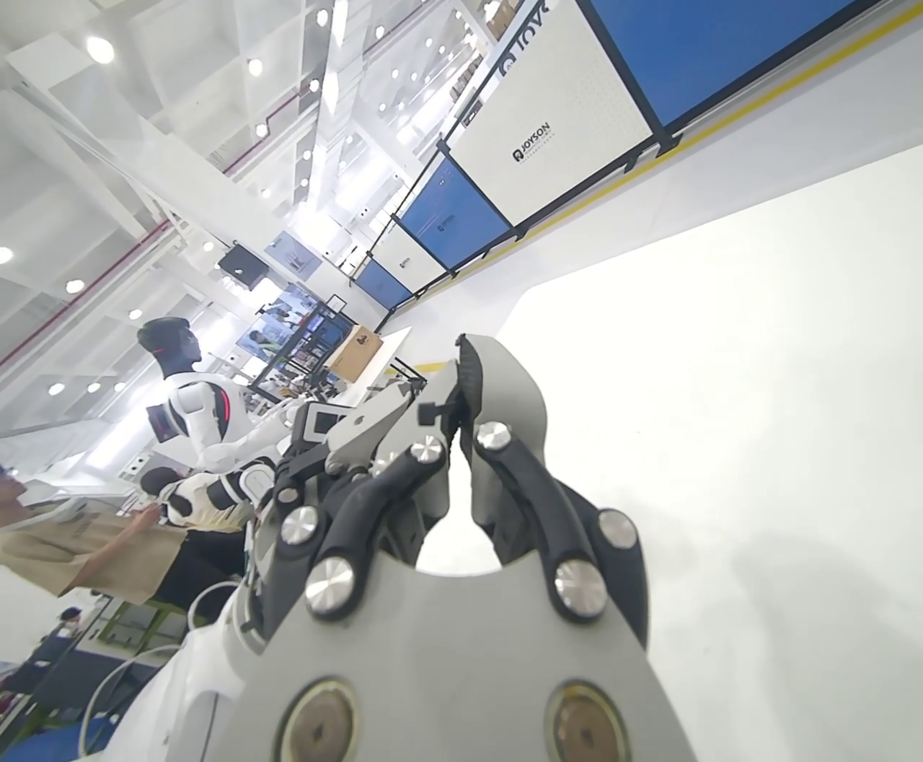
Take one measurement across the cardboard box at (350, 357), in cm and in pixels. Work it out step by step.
True size ≈ 31.9 cm
Edge pixels: (337, 376), (371, 329)
Size in pixels = √((371 − 337)² + (376 − 329)²) = 58 px
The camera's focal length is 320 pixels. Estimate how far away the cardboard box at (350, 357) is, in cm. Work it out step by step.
Distance = focal length × true size ÷ size in pixels = 320 × 31.9 ÷ 58 = 176.0 cm
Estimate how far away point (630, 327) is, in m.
0.409
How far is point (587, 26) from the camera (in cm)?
175.7
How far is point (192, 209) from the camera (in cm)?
309.3
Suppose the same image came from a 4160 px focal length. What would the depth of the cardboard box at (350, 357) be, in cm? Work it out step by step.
Distance = focal length × true size ÷ size in pixels = 4160 × 31.9 ÷ 58 = 2288.0 cm
